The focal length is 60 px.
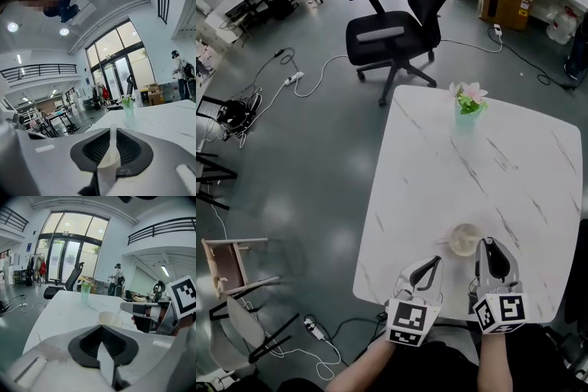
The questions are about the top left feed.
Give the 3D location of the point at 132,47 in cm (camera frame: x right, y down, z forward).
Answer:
(137.7, -223.4, 204.2)

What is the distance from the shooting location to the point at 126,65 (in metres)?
2.55

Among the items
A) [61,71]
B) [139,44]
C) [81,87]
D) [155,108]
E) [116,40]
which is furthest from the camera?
[81,87]

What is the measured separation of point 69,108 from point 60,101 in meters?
1.96

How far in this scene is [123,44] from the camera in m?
2.29

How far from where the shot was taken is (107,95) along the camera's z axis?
3264mm

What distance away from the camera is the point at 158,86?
1490 millimetres

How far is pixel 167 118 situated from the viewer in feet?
0.58

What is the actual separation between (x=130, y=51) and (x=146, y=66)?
3.322 feet

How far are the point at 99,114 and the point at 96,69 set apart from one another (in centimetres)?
262.4

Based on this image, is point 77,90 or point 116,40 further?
point 77,90

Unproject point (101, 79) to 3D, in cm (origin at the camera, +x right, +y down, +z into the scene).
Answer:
(20.3, -110.0, 370.9)

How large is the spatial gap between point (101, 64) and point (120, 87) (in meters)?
1.73

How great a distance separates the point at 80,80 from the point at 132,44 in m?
3.82

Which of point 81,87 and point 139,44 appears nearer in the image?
point 139,44

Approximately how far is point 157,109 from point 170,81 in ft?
6.60

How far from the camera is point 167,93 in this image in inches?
51.53

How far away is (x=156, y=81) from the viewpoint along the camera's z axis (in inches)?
64.95

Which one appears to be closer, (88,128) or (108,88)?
(88,128)

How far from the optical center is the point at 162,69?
1.38 m

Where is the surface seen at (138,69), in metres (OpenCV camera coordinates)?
(1.690, -1.247, 2.234)

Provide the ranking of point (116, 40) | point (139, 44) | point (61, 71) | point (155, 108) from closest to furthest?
point (155, 108) → point (139, 44) → point (116, 40) → point (61, 71)

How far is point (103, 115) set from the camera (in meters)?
2.48
